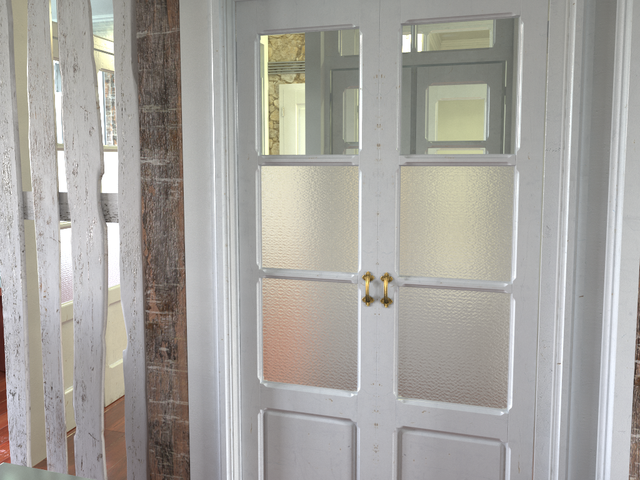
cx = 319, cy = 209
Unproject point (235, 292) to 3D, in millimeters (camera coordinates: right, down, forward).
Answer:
(-313, 307, 2045)

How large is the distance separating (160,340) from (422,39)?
1.45 meters

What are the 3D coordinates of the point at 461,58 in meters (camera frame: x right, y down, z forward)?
(0.45, -0.48, 1.78)

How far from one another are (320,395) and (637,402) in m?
1.01

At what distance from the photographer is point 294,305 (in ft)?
6.61

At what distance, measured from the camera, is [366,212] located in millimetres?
1893

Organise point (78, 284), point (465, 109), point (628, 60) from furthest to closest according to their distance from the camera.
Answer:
point (78, 284)
point (465, 109)
point (628, 60)

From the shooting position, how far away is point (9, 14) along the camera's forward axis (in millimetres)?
2246

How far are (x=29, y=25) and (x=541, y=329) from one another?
2223 millimetres

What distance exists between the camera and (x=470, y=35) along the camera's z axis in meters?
1.76

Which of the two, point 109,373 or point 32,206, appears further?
point 109,373

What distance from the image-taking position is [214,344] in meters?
2.04

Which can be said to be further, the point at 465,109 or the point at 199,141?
the point at 199,141

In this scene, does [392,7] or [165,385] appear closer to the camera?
[392,7]

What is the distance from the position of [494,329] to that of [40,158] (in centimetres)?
187

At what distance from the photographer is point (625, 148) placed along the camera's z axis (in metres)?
1.51

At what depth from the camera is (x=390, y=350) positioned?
6.27 ft

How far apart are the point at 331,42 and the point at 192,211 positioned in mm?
781

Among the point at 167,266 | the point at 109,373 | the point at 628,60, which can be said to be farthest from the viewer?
the point at 109,373

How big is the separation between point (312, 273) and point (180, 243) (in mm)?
509

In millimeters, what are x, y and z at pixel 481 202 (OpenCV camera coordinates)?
(525, -22, 1800)

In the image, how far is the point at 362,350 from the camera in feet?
6.36

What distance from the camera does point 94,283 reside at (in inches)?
88.0
